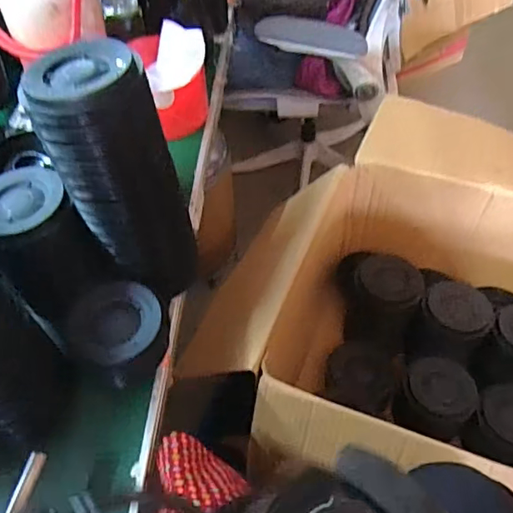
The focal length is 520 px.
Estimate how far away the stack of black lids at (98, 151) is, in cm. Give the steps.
Endpoints: (60, 47), (186, 288)
Physical size: about 32.2 cm
Size in pixels = sqrt((186 - 60)^2 + (288 - 47)^2) = 272 px
Distance from the camera = focal length * physical size / size in pixels = 520 * 32.2 / 272 = 61.6 cm
